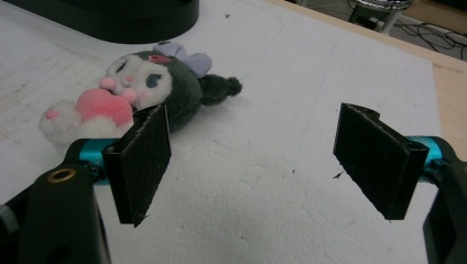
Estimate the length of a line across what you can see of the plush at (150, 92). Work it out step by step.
Actual span: about 11.4 cm
Edge pixels: (59, 148), (209, 57)
Span in the image = sqrt((209 - 59)^2 + (148 - 57)^2) = 175 px
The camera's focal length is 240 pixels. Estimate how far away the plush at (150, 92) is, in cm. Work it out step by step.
Depth = focal length * actual span / span in the image = 240 * 11.4 / 175 = 15.6 cm
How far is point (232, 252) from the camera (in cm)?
14.3
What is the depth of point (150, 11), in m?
0.30
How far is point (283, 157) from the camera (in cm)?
18.9
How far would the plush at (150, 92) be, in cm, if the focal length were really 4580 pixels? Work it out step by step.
Depth = focal length * actual span / span in the image = 4580 * 11.4 / 175 = 298.4 cm
